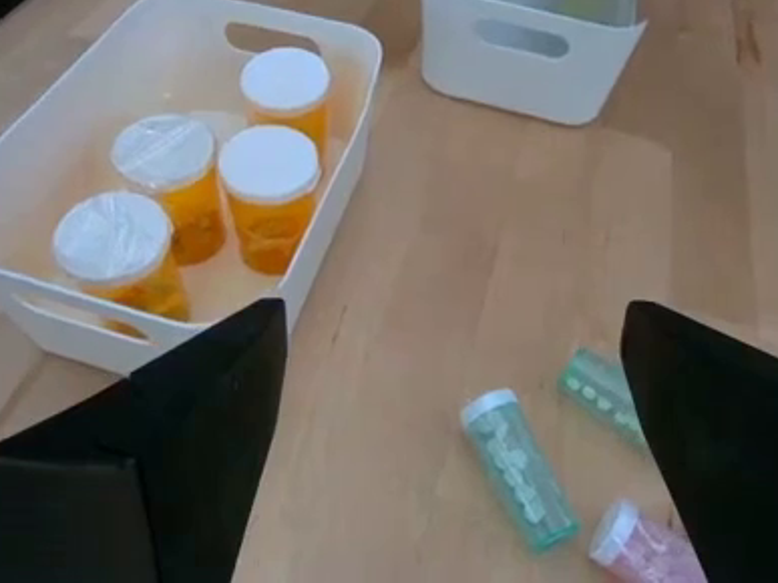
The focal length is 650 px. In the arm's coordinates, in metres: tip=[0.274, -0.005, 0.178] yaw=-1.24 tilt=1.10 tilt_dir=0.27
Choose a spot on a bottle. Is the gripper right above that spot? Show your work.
Bottle: pixel (161, 149)
Where the gripper would land: below the image
Error right in the image ≈ -0.103 m
Error up in the image ≈ 0.164 m
Image right, in the arm's axes = (cos(yaw), sin(yaw)) = (cos(-1.24), sin(-1.24)) = (0.325, -0.946)
Image up, in the arm's axes = (-sin(yaw), cos(yaw)) = (0.946, 0.325)
Move = error right * image right + error up * image up = -0.103 * (0.325, -0.946) + 0.164 * (0.946, 0.325) = (0.122, 0.151) m
Target = tip + move = (0.274, -0.005) + (0.122, 0.151) = (0.396, 0.146) m
Distance to move = sqrt(0.122^2 + 0.151^2) = 0.194 m
Lined up (within 0.02 m)? 0.194 >= 0.02, so no
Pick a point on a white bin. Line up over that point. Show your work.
White bin: pixel (161, 63)
Where the gripper would land: below the image
Error right in the image ≈ -0.129 m
Error up in the image ≈ 0.261 m
Image right, in the arm's axes = (cos(yaw), sin(yaw)) = (cos(-1.24), sin(-1.24)) = (0.325, -0.946)
Image up, in the arm's axes = (-sin(yaw), cos(yaw)) = (0.946, 0.325)
Move = error right * image right + error up * image up = -0.129 * (0.325, -0.946) + 0.261 * (0.946, 0.325) = (0.205, 0.207) m
Target = tip + move = (0.274, -0.005) + (0.205, 0.207) = (0.479, 0.202) m
Distance to move = sqrt(0.205^2 + 0.207^2) = 0.291 m
Lined up to begin with (within 0.02 m)? 0.291 >= 0.02, so no
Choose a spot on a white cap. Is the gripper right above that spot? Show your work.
White cap: pixel (270, 167)
Where the gripper would land: below the image
Error right in the image ≈ -0.054 m
Error up in the image ≈ 0.158 m
Image right, in the arm's axes = (cos(yaw), sin(yaw)) = (cos(-1.24), sin(-1.24)) = (0.325, -0.946)
Image up, in the arm's axes = (-sin(yaw), cos(yaw)) = (0.946, 0.325)
Move = error right * image right + error up * image up = -0.054 * (0.325, -0.946) + 0.158 * (0.946, 0.325) = (0.132, 0.102) m
Target = tip + move = (0.274, -0.005) + (0.132, 0.102) = (0.406, 0.097) m
Distance to move = sqrt(0.132^2 + 0.102^2) = 0.167 m
Lined up (within 0.02 m)? 0.167 >= 0.02, so no
